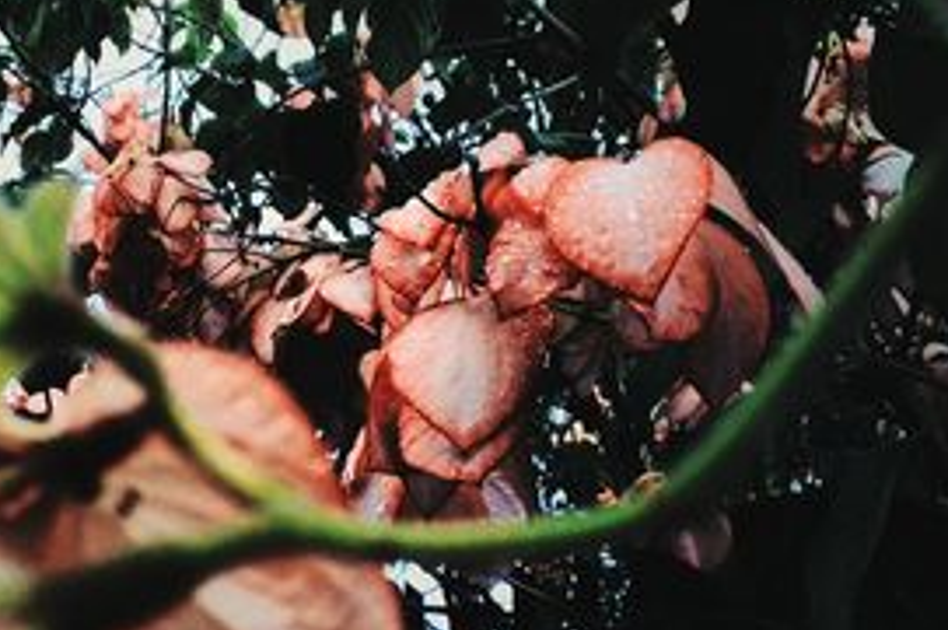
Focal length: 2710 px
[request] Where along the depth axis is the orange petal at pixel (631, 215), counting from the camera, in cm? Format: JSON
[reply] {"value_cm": 93.2}
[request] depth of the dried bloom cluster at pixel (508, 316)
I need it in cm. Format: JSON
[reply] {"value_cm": 101.1}
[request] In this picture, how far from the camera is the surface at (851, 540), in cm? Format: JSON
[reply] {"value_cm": 90.2}
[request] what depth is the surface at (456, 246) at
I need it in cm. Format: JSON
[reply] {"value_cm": 120.9}
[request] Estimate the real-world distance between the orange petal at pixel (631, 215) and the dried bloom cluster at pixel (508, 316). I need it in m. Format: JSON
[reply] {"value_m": 0.093}
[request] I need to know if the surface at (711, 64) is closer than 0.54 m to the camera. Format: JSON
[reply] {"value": false}
